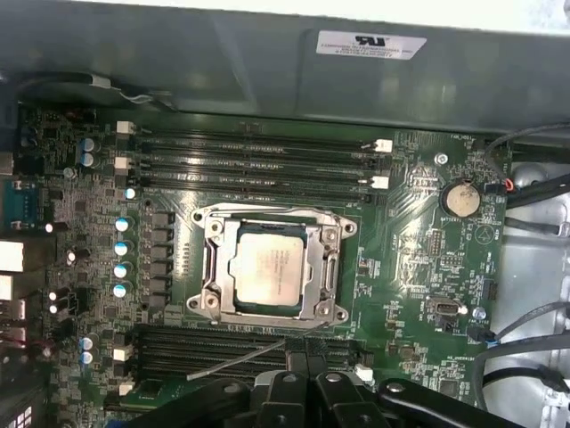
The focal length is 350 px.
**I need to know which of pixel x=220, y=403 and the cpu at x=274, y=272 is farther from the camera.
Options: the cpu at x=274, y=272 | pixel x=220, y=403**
the cpu at x=274, y=272

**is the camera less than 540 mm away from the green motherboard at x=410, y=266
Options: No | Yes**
Yes

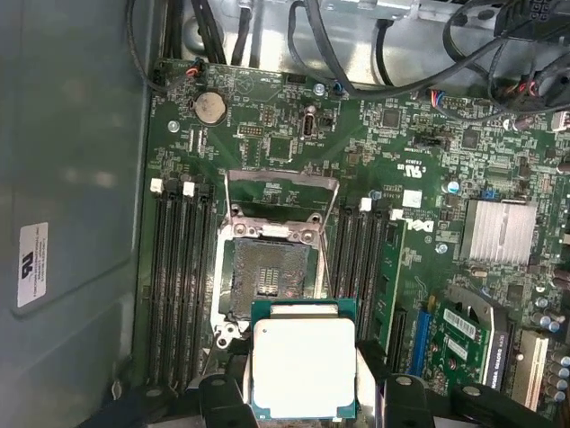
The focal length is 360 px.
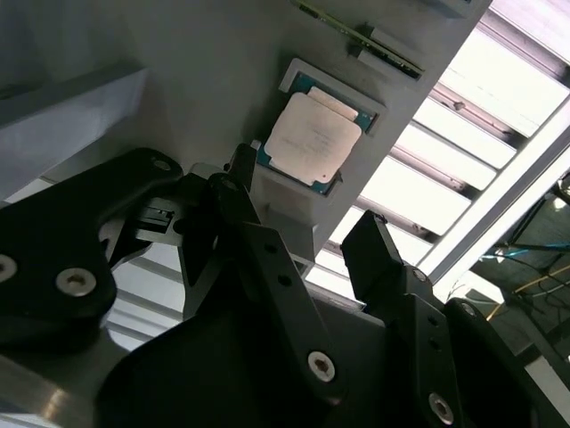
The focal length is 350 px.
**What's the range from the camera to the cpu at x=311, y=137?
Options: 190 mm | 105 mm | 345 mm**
190 mm

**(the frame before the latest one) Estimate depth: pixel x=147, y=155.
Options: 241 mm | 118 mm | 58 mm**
241 mm

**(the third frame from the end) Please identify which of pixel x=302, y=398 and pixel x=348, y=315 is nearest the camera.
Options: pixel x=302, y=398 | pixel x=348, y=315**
pixel x=302, y=398

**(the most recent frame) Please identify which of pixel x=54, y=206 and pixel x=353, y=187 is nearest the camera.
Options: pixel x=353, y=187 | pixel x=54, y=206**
pixel x=54, y=206

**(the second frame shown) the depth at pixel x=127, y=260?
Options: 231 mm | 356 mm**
231 mm

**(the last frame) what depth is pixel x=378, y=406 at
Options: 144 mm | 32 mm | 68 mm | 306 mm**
68 mm

